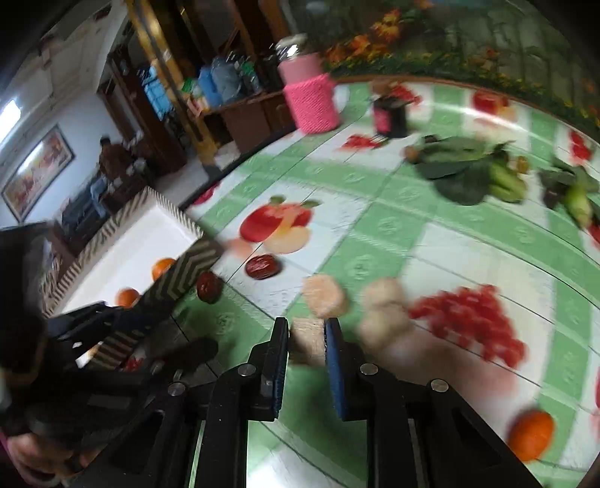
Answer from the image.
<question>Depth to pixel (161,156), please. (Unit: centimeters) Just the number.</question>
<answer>279.7</answer>
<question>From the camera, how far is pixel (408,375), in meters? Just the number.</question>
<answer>0.116</answer>
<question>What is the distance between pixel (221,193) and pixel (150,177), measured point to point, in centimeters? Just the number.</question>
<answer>344.5</answer>
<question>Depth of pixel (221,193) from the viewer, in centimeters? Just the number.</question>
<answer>31.3</answer>
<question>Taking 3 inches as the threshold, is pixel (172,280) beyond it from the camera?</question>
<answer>yes</answer>
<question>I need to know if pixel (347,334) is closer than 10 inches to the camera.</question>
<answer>yes</answer>
